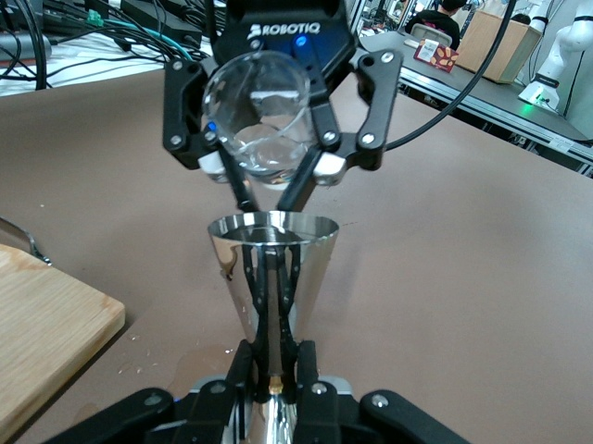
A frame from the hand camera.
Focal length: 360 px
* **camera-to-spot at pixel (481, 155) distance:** 82.0 centimeters
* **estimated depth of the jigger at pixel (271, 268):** 11.1 centimeters
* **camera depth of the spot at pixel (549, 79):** 195.3 centimeters
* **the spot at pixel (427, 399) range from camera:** 25.3 centimeters
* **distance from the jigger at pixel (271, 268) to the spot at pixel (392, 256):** 29.0 centimeters
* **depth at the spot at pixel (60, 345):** 18.6 centimeters
